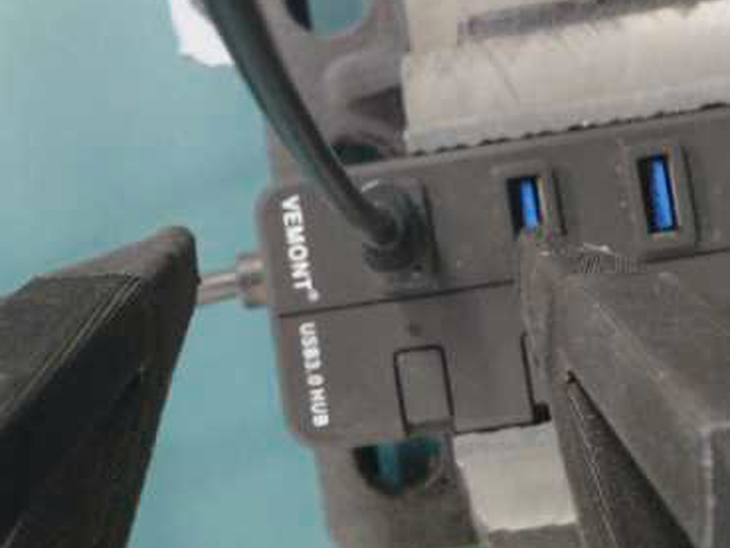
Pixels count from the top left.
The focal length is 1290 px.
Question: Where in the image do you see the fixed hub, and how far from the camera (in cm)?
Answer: (659, 252), 20.4cm

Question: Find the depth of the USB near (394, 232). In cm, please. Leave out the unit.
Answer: 18.2

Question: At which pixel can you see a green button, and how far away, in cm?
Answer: not in this picture

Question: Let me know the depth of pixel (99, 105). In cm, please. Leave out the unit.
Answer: 27.1

